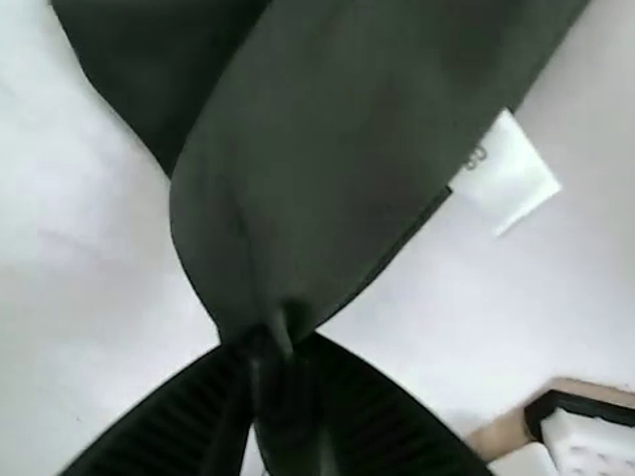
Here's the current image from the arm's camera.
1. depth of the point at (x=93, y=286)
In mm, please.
approximately 213 millimetres
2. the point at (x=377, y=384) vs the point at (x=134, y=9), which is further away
the point at (x=134, y=9)
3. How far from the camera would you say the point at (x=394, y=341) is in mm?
approximately 216 millimetres
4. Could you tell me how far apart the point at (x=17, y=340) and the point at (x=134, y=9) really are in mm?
approximately 127 millimetres
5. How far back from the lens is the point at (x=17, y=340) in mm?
approximately 221 millimetres
